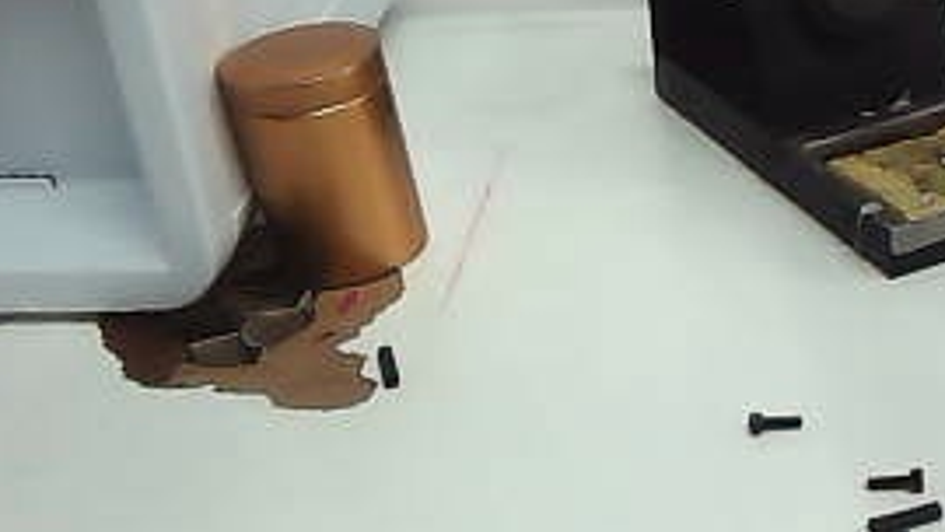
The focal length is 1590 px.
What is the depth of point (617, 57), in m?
0.633
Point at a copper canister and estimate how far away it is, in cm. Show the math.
Location: (309, 89)
Edge pixels: (291, 30), (354, 282)
Apparent size = sqrt((354 - 291)^2 + (282 - 30)^2) = 260 px
True size ≈ 7.7 cm
Distance = focal length * true size / apparent size = 1590 * 7.7 / 260 = 47.1 cm
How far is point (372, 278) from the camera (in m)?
0.487
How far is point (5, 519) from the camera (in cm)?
39.0
